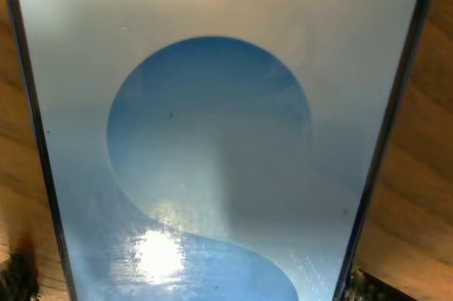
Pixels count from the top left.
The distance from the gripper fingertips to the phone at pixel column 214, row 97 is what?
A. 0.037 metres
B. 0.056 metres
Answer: B.
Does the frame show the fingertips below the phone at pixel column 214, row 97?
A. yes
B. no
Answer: A.
